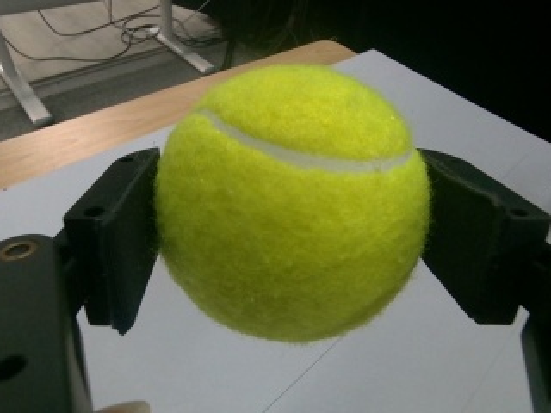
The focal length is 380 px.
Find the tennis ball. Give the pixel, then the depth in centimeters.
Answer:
(293, 202), 7.6 centimeters

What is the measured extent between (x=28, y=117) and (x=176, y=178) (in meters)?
1.722

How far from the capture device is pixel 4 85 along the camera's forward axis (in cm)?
158.3

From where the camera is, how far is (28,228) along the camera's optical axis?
0.317 metres

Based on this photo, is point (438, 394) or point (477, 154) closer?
point (438, 394)

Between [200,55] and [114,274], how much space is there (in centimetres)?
210.7

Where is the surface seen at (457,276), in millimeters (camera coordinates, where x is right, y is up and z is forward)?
(44, -17, 93)

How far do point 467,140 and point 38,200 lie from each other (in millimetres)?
521

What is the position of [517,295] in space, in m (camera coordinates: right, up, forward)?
(0.053, -0.020, 0.084)

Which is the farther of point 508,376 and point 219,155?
point 508,376

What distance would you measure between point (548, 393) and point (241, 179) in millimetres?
69

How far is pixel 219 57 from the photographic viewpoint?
200.5 centimetres

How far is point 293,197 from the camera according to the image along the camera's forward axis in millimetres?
76

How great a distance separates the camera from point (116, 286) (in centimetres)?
7.8

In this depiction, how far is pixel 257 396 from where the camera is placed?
25.3 centimetres

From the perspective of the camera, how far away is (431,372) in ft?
0.941

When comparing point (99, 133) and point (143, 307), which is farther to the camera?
point (99, 133)

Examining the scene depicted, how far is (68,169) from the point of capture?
0.371 meters
